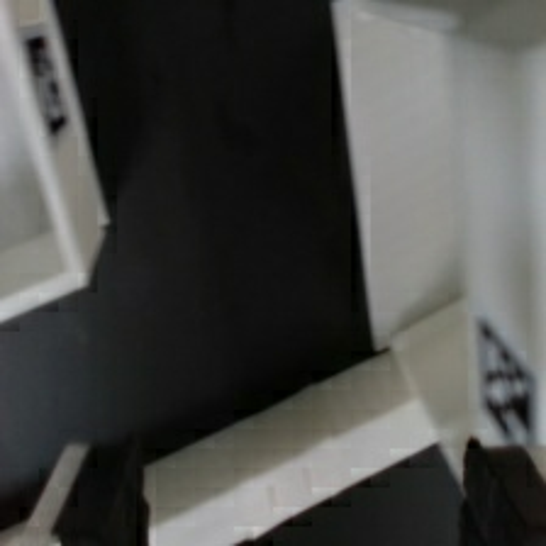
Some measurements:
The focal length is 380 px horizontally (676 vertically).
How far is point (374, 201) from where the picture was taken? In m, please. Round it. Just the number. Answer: 0.21
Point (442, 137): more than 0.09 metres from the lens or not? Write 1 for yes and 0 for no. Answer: 1
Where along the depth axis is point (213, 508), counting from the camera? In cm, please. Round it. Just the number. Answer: 20
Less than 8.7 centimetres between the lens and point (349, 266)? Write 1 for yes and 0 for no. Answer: 0
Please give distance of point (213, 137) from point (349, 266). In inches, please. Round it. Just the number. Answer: 3
